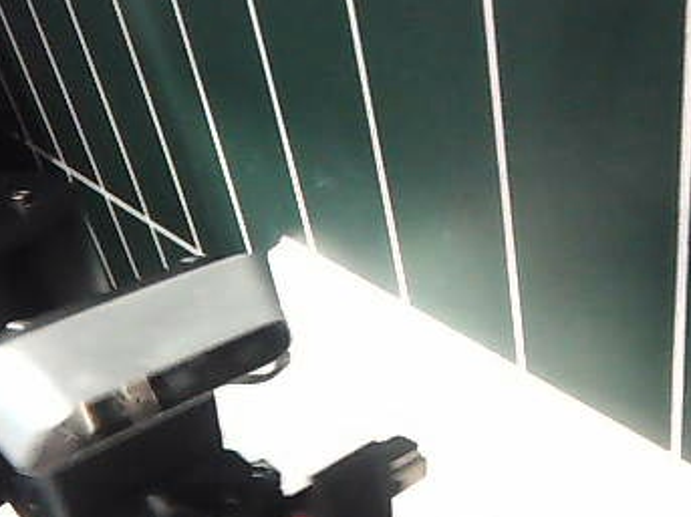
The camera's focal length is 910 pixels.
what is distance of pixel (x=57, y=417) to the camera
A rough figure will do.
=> 20 cm.
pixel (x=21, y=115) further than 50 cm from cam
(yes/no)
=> Yes.
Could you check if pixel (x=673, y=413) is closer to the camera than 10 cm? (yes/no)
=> No.
